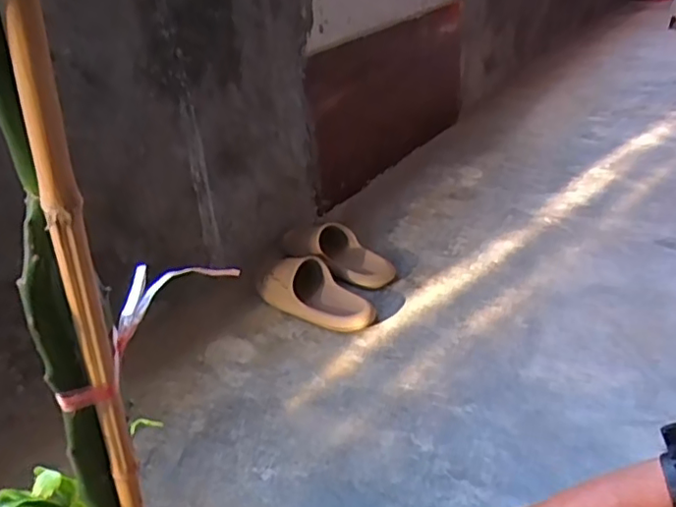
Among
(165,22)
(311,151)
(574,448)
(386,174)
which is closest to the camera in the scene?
(574,448)

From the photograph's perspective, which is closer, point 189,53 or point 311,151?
point 189,53

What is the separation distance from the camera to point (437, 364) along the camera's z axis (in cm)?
97.3

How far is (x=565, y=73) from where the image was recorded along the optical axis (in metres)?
2.374

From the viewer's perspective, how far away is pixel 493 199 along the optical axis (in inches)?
56.61

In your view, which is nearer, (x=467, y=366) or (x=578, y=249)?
(x=467, y=366)

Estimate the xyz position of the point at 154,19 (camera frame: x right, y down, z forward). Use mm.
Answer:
(-277, -355, 892)

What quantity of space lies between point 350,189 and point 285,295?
446 mm

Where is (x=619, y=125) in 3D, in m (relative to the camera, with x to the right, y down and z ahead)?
(0.883, -0.402, 1.849)

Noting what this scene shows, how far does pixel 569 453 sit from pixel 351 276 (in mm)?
507

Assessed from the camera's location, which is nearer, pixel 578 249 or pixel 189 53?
pixel 189 53

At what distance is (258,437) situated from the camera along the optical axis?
86.6 cm

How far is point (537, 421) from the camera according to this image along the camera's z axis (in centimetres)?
86.3

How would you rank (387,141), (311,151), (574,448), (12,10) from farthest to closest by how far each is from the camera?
(387,141) > (311,151) > (574,448) > (12,10)

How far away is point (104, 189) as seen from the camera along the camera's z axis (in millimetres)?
926

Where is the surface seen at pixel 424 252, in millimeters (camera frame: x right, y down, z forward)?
(186, -3, 1264)

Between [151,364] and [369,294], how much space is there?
0.407m

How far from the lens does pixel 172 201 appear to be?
3.434ft

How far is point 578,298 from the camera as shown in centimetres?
110.9

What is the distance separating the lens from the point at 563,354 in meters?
0.975

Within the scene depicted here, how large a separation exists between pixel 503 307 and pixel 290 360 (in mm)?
405

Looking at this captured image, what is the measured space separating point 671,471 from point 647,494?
0.020m

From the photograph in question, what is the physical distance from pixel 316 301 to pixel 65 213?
84.4 centimetres
